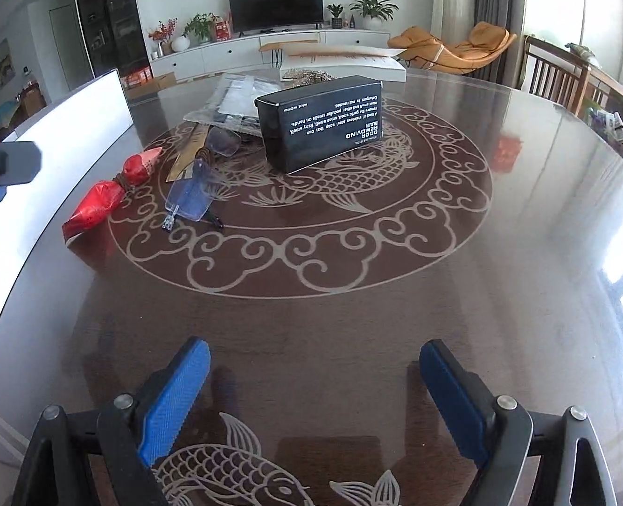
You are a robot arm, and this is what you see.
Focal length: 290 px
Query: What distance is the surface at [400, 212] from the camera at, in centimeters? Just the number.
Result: 18.0
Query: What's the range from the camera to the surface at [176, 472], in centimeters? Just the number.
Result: 8.5
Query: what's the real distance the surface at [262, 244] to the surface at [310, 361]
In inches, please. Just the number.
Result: 3.0
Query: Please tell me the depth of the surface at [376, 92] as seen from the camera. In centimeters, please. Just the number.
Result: 20.9
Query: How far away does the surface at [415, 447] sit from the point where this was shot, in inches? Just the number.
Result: 3.6
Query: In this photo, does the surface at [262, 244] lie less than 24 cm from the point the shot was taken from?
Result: Yes
